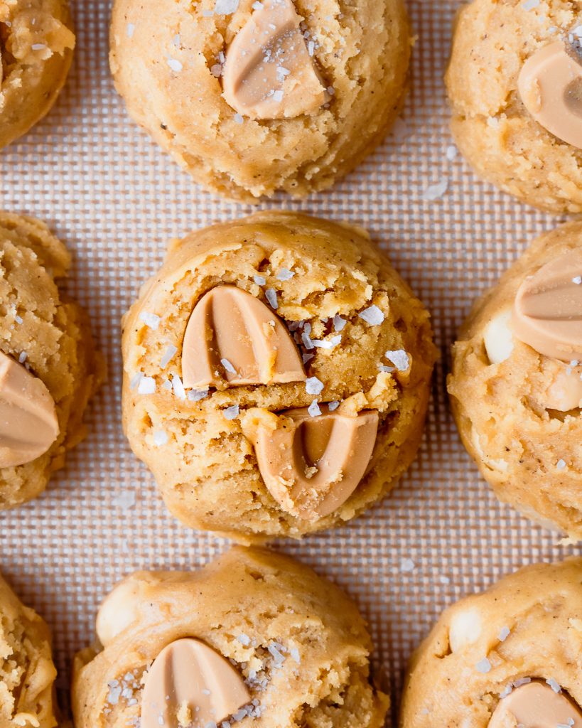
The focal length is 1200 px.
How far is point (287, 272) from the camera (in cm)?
18.9
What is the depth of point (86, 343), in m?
0.208
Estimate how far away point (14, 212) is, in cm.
20.9
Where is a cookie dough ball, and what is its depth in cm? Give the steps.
Pixel: (274, 375)
Opposite edges: (236, 538), (315, 220)
Apparent size = sqrt((315 - 236)**2 + (538 - 220)**2) = 328 px
Actual size ~ 5.2 cm
Distance = focal length * actual size / apparent size = 1200 * 5.2 / 328 = 19.0 cm
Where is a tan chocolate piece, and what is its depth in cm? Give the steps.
Pixel: (312, 457)
Opposite edges: (255, 453), (369, 460)
Apparent size = sqrt((369 - 255)**2 + (460 - 453)**2) = 114 px
Actual size ~ 1.8 cm
Distance = focal length * actual size / apparent size = 1200 * 1.8 / 114 = 18.9 cm
